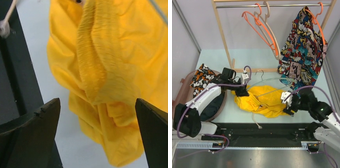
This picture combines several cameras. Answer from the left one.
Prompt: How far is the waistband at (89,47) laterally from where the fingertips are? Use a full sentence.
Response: To line the gripper up with the waistband at (89,47), it needs to move 1.3 centimeters left.

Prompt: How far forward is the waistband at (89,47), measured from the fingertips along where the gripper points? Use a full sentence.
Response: Depth-wise, along the approach, the waistband at (89,47) lies in front of the fingers by 10.3 centimeters.

